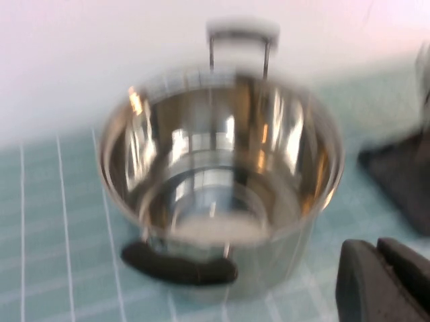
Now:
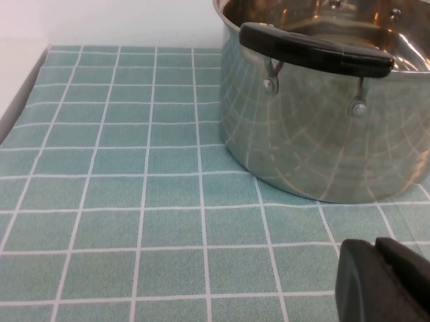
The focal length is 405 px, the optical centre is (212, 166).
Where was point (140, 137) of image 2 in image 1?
[60, 265]
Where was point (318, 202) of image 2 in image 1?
[222, 301]
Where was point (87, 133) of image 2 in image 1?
[10, 273]
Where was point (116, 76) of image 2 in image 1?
[25, 189]
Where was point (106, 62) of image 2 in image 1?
[12, 173]
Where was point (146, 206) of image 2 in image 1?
out of view
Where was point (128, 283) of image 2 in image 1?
out of view
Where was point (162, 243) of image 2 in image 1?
out of view
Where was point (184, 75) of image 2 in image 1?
[91, 173]
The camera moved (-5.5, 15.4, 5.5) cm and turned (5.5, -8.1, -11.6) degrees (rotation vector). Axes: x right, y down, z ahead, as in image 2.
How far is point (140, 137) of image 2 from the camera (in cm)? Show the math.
Match in image 1: (60, 265)
Lens distortion: small
With the camera's turn undone = (60, 265) rotated by (-5.5, 8.1, 11.6) degrees = (99, 275)
Shift in y = 275 - 137 = 138 px
Pixels from centre = 275 - 166 = 109 px
Depth = (focal length * move down - pixels from centre * move ahead) / shift = (405 * 15.4 - 109 * 5.5) / 138 = (6237 - 599.5) / 138 = 5637.5 / 138 = 40.9 cm
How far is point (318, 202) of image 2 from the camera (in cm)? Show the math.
Match in image 1: (222, 301)
Lens distortion: small
With the camera's turn undone = (222, 301) rotated by (-5.5, 8.1, 11.6) degrees = (248, 352)
Shift in y = 352 - 202 = 150 px
Pixels from centre = 352 - 166 = 186 px
Depth = (focal length * move down - pixels from centre * move ahead) / shift = (405 * 15.4 - 186 * 5.5) / 150 = (6237 - 1023) / 150 = 5214 / 150 = 34.8 cm
